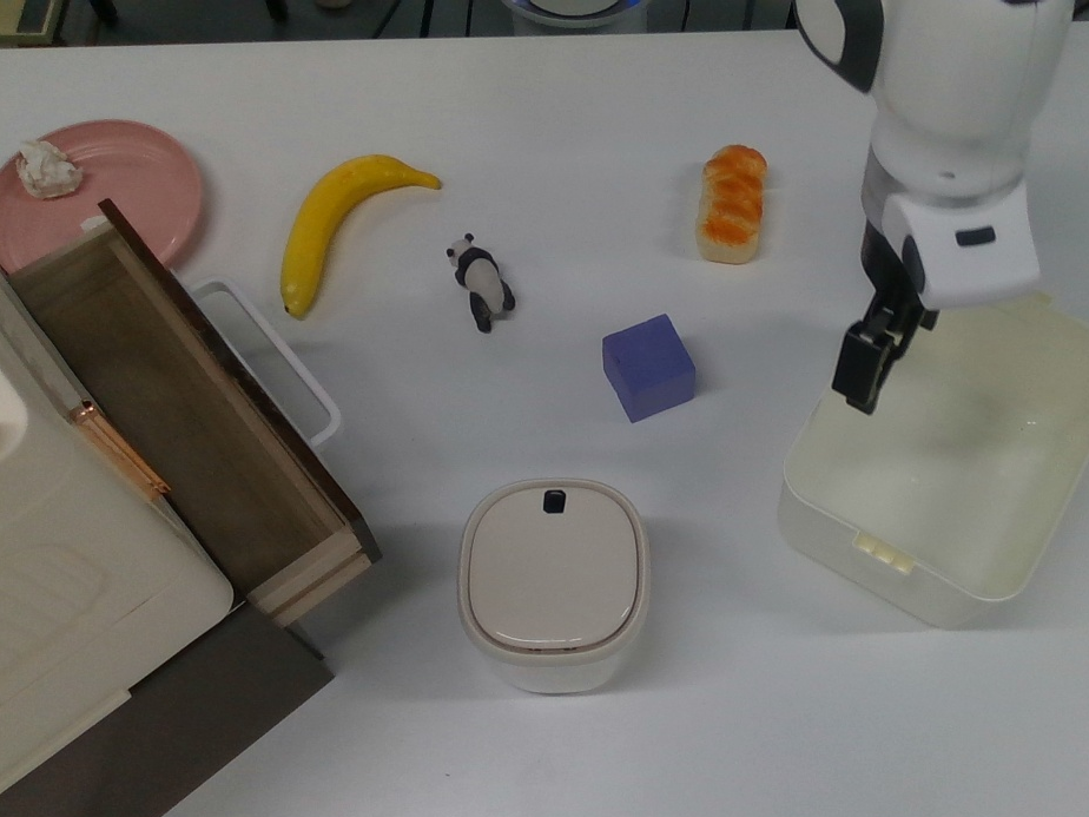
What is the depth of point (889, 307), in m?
0.675
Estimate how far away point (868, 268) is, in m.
0.671
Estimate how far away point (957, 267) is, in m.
0.575
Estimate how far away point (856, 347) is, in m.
0.676
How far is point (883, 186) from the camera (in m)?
0.597
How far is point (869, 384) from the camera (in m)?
0.691
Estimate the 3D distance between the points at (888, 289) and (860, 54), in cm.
15.7
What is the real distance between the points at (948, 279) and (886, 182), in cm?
6.7
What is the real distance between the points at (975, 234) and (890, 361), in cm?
14.4
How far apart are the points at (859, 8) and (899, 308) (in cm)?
19.6
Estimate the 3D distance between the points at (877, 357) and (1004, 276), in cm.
11.4
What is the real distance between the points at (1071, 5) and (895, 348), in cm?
25.7
